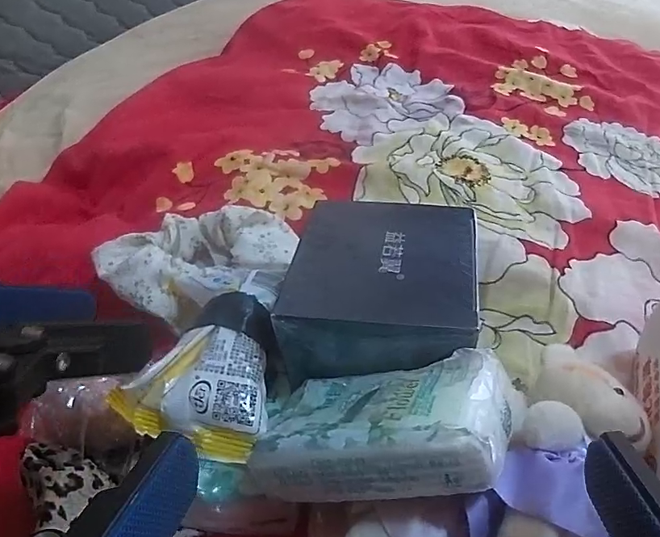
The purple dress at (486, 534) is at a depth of 4.9 inches.
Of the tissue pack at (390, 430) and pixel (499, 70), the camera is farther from pixel (499, 70).
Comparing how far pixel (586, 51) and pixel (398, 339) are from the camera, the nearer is pixel (398, 339).
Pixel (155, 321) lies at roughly 9.8 inches from the camera.
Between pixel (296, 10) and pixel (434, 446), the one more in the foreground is pixel (434, 446).
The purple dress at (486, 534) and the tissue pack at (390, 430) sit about 1.7 inches from each other.
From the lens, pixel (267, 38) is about 20.6 inches away.
